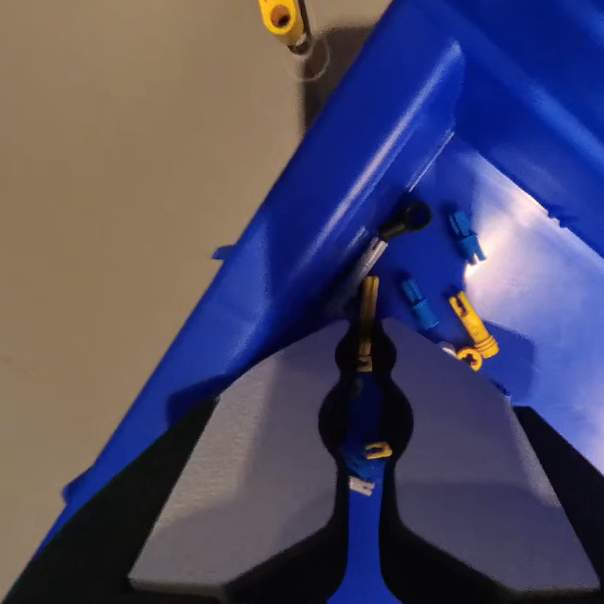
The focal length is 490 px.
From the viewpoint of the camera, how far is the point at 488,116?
10.3 centimetres

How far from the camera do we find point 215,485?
7.7 cm

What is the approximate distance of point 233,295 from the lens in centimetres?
10.4

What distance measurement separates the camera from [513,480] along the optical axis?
0.073 metres

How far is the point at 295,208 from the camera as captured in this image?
3.83 inches

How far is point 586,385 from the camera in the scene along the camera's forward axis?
0.135 meters

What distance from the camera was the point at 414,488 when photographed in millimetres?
73

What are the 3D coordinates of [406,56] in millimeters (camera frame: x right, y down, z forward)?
(19, -42, 88)

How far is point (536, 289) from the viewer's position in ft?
0.442

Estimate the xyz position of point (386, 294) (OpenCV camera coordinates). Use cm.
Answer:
(2.6, -0.1, 14.6)

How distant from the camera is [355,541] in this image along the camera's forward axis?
0.162m

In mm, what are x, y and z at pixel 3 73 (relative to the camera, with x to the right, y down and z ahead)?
(-86, -65, 165)
